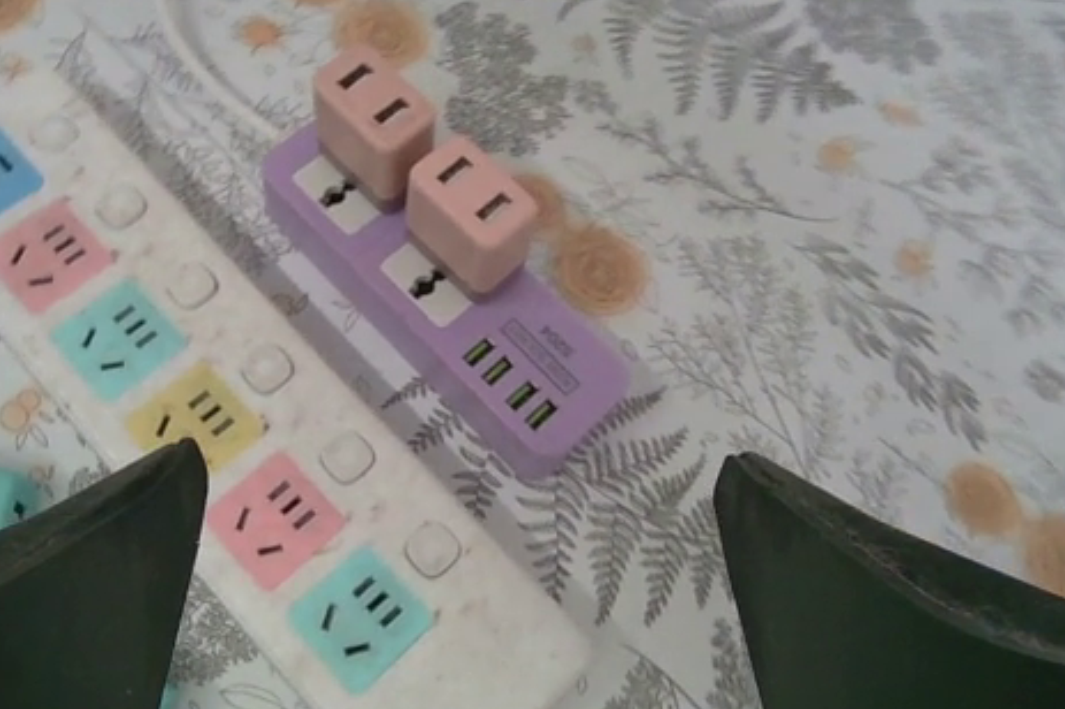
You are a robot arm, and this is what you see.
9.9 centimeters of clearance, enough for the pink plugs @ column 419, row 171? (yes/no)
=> yes
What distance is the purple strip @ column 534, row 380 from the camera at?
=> 32 centimeters
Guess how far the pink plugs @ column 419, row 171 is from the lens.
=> 29 centimeters
